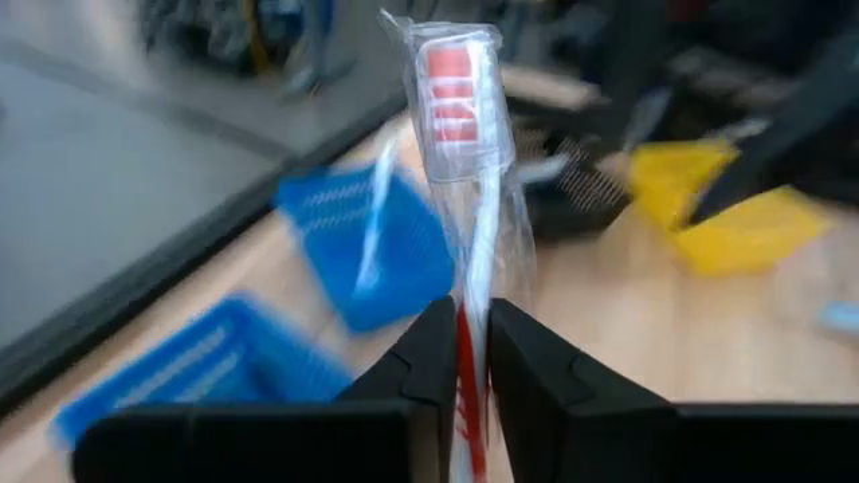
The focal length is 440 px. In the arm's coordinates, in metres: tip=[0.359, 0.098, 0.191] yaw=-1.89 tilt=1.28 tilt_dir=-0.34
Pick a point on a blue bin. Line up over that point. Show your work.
Blue bin: at (236, 360)
Where the gripper would land: (473, 321)
Gap right in the picture ≈ -0.133 m
Gap up in the picture ≈ 0.115 m, ignoring height (the point only appears below the landing spot because of the viewpoint)
Picture right, in the arm's axes = (cos(yaw), sin(yaw)) = (cos(-1.89), sin(-1.89)) = (-0.314, -0.949)
Picture up, in the arm's axes = (-sin(yaw), cos(yaw)) = (0.949, -0.314)
Move = gap right · picture right + gap up · picture up = -0.133 · (-0.314, -0.949) + 0.115 · (0.949, -0.314) = (0.151, 0.090) m
Goal = tip + move = (0.359, 0.098) + (0.151, 0.090) = (0.510, 0.188) m
Length of the move = √(0.151² + 0.090²) = 0.176 m
Lined up before the move (within 0.02 m)? 0.176 ≥ 0.02, so no
